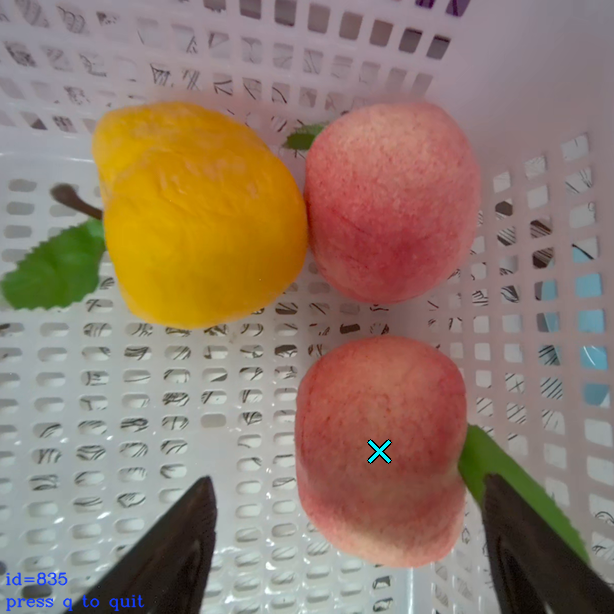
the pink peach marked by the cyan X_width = 2.1 in
